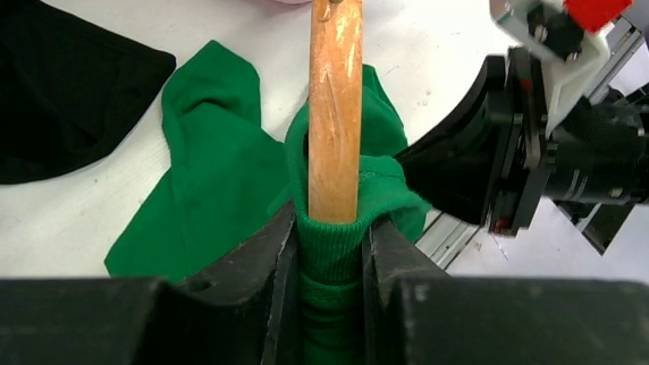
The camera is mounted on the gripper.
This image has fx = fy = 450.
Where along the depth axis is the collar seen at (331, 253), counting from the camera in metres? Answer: 0.102
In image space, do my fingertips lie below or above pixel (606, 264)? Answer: above
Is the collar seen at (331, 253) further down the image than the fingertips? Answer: yes
